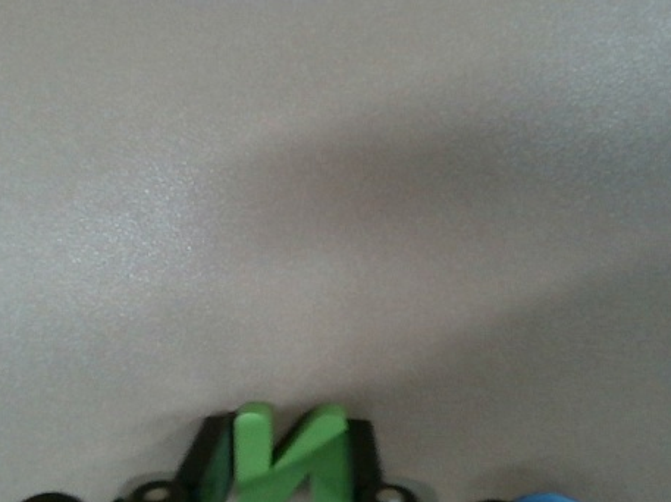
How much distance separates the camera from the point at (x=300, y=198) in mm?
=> 151 mm
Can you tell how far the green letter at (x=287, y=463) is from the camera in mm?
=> 149 mm
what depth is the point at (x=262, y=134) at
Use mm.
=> 149 mm
